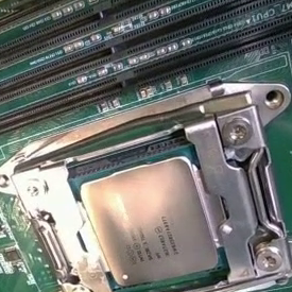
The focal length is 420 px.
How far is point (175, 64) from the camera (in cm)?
12.3
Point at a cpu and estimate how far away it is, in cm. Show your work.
Pixel: (151, 221)
Opposite edges: (98, 238), (204, 209)
Apparent span = sqrt((204 - 98)**2 + (238 - 209)**2) = 110 px
Actual span ~ 3.7 cm
Distance = focal length * actual span / apparent span = 420 * 3.7 / 110 = 14.1 cm
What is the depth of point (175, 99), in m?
0.13
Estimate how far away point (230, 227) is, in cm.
13.5
